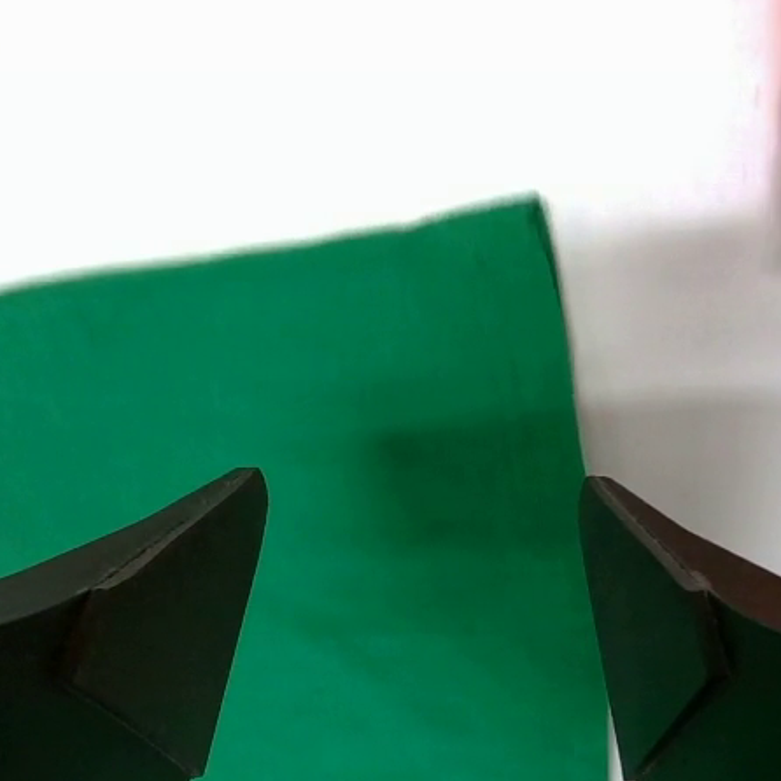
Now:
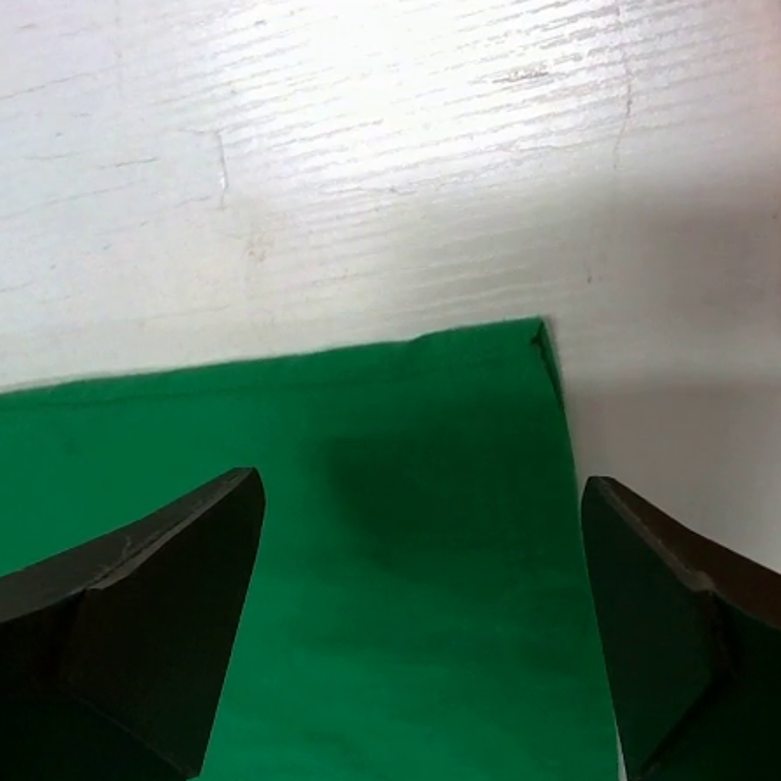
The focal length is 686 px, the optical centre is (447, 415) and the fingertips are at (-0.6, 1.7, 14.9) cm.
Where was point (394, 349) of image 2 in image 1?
[400, 234]
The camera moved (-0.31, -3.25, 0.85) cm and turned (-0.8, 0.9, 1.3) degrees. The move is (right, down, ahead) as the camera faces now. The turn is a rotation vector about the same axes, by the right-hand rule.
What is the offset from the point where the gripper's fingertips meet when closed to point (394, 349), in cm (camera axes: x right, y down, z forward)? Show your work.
Same point in image 1: (400, 234)
Lens distortion: small
Without the rotation = (400, 234) rotated by (0.8, -0.9, -1.3) degrees = (385, 225)
Shift in y = 225 - 349 = -124 px
Pixels from centre = 225 - 415 = -190 px
Depth = (focal length × move down - pixels from centre × move ahead) / shift = (686 × (-3.25) - (-190) × 0.85) / (-124) = (-2229.5 - (-161.5)) / (-124) = -2068 / (-124) = 16.7 cm
Right of the camera = (x - centre x) × depth / focal length = (394 - 447) × 16.7 / 686 = -1.3 cm
Down from the camera = (y - centre y) × depth / focal length = (349 - 415) × 16.7 / 686 = -1.6 cm
From the fingertips = (right, down, depth) - fingertips = (-1.3, -1.6, 16.7) - (-0.6, 1.7, 14.9) = (-0.7, -3.3, 1.8) cm
Would the fingertips close on that exact spot? no
